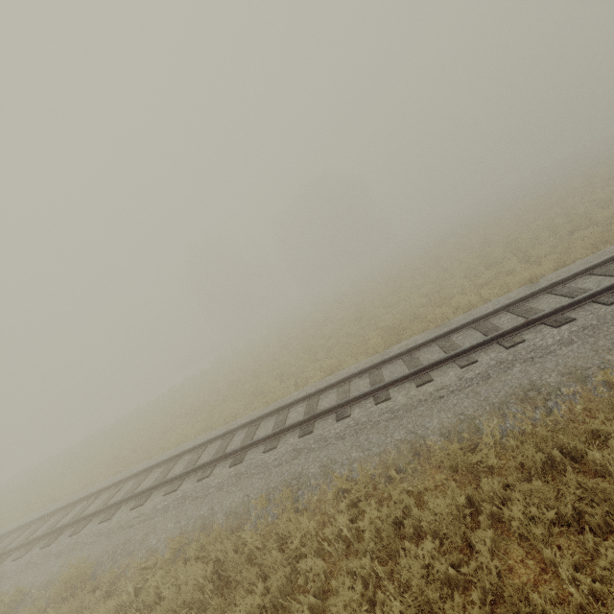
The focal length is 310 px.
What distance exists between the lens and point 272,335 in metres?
30.5

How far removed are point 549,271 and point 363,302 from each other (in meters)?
12.8

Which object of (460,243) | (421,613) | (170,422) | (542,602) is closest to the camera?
(542,602)

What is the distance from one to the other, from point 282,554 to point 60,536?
9.15m

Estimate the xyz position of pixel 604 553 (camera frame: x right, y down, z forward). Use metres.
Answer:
(3.11, 2.57, 3.21)

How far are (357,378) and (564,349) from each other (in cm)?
516

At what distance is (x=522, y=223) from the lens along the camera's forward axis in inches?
783

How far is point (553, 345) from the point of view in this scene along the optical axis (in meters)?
6.36

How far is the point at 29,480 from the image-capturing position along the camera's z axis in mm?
23453

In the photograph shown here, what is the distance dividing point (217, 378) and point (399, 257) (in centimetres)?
2457

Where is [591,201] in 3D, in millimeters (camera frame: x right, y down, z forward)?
(15230, -5625, 16438)

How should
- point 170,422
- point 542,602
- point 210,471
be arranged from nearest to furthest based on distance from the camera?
point 542,602, point 210,471, point 170,422

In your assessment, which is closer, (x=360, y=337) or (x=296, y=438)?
(x=296, y=438)

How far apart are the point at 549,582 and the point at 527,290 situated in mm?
8410

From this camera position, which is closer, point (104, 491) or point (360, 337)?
point (104, 491)

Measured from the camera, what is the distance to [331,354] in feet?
49.0

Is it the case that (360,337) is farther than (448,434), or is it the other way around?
(360,337)

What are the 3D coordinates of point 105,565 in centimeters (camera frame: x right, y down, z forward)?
(-490, 627, 744)

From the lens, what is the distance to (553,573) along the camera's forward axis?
3.53 metres
